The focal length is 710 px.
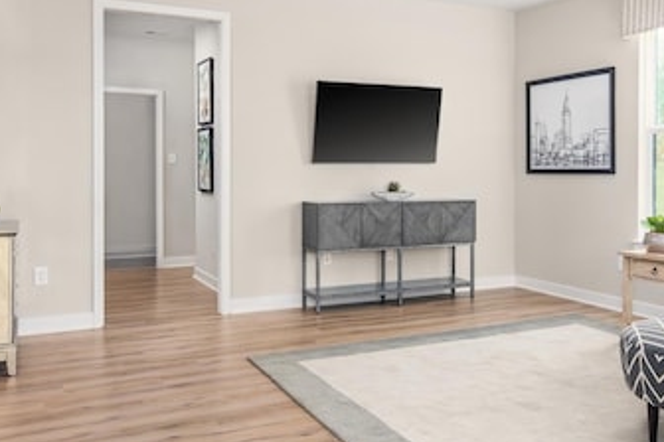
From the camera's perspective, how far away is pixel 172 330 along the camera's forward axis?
16.4ft

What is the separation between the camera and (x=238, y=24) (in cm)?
553

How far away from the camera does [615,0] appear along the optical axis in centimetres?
549

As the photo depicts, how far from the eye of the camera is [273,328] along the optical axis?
5016 millimetres

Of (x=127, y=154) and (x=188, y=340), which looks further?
(x=127, y=154)

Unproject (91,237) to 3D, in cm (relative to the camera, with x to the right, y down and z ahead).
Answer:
(-168, 12, 510)

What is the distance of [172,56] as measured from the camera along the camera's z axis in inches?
337

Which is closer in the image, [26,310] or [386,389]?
[386,389]

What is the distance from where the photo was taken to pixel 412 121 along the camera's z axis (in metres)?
6.11

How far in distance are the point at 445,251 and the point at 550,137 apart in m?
1.39

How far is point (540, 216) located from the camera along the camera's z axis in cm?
640

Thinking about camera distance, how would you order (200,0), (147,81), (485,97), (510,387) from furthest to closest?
(147,81) → (485,97) → (200,0) → (510,387)

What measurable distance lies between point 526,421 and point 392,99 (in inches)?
139

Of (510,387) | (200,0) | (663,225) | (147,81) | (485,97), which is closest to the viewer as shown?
(510,387)

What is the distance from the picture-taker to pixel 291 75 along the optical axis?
226 inches

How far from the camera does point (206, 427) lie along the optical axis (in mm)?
3072

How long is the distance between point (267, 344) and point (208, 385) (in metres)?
0.90

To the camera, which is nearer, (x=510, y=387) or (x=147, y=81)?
(x=510, y=387)

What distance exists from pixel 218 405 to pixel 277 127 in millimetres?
2865

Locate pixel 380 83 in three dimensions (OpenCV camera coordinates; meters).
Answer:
(0.42, -1.17, 6.04)

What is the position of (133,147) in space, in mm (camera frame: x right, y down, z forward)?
(-2324, -873, 8539)

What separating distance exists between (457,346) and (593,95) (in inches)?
104

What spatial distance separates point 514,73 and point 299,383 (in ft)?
13.8
